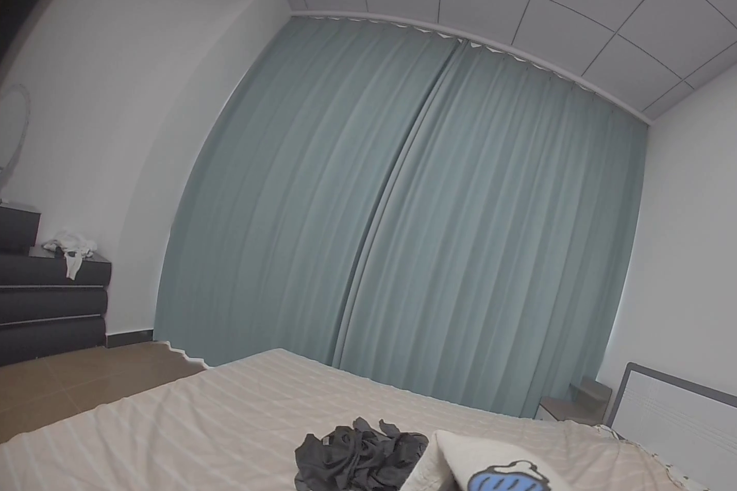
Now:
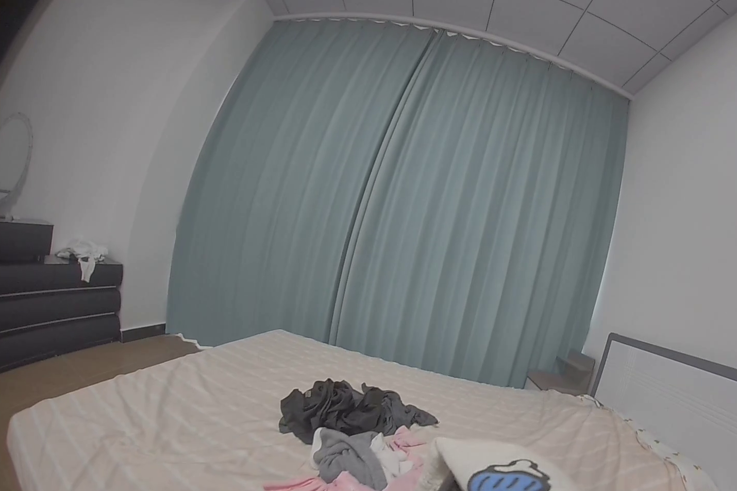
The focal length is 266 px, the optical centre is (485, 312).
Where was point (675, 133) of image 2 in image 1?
[699, 163]
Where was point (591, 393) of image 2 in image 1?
[608, 423]
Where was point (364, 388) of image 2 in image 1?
[386, 430]
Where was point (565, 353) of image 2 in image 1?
[578, 379]
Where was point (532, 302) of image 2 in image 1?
[549, 328]
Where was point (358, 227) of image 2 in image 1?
[370, 241]
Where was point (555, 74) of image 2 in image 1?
[578, 95]
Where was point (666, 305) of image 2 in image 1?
[691, 338]
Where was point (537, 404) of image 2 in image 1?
[560, 438]
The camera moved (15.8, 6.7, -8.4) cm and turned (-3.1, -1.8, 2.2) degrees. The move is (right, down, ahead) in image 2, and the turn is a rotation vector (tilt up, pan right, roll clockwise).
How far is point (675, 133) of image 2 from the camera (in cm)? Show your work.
Match in image 1: (699, 163)
Lens distortion: too large to triangulate
Depth ≈ 123.7 cm
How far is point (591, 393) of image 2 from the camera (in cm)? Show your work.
Match in image 1: (608, 423)
Lens distortion: too large to triangulate
Depth ≈ 160.9 cm
